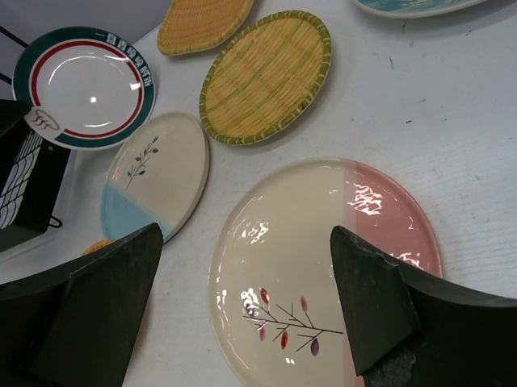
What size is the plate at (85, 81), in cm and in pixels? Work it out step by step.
Real size: about 19.2 cm
Opposite edges: (35, 40), (129, 134)
Apparent size = sqrt((129 - 35)^2 + (134 - 40)^2) = 133 px
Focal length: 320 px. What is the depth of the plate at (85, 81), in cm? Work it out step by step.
Depth = focal length * real size / apparent size = 320 * 19.2 / 133 = 46.2 cm
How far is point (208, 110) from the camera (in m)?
0.399
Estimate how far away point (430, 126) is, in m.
0.260
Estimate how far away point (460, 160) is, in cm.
23.9
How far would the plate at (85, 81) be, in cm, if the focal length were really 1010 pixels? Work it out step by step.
Depth = focal length * real size / apparent size = 1010 * 19.2 / 133 = 145.8 cm
